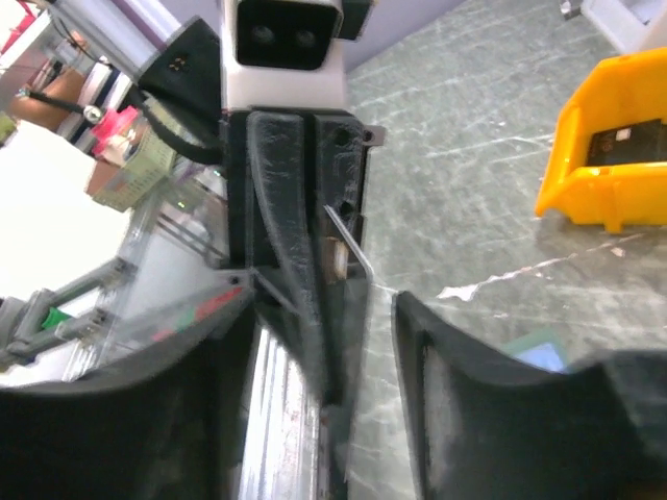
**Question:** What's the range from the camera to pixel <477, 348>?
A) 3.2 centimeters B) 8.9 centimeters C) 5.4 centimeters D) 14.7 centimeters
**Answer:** B

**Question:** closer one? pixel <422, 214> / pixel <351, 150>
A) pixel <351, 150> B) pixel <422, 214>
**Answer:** A

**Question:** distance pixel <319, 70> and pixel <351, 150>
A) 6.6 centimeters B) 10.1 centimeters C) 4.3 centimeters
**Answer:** C

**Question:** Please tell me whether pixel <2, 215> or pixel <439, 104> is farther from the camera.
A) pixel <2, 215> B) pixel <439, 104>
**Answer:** A

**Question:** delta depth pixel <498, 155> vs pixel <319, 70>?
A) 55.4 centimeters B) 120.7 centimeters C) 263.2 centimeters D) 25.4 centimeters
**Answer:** D

